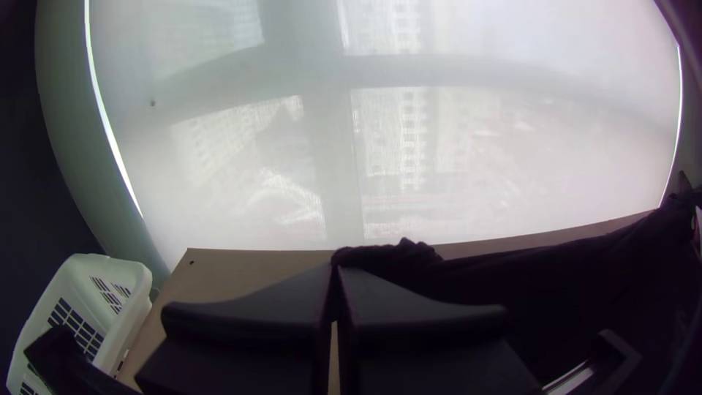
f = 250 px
Quick one: depth of the spot at pixel (286, 257)?
0.267 metres
camera to the spot at pixel (294, 85) distance pls
0.380 metres
Please compare the spot at pixel (422, 39) and the spot at pixel (422, 226) and say which is nearer to the camera.
the spot at pixel (422, 39)
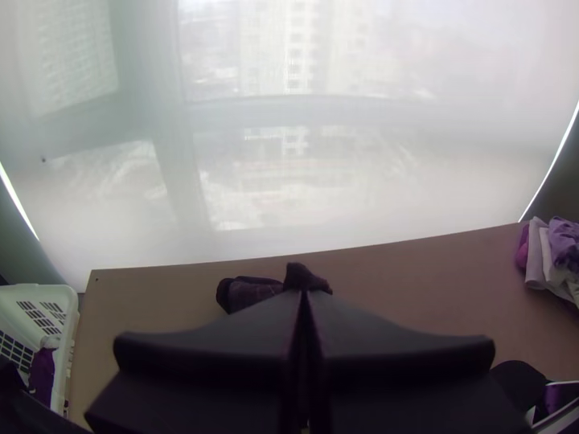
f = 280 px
Quick one: depth of the spot at pixel (478, 130)?
0.632 metres
camera to the spot at pixel (261, 105) distance pls
0.543 metres
Please compare the spot at pixel (110, 254) and the spot at pixel (324, 29) and say which is nearer to the camera.
the spot at pixel (324, 29)
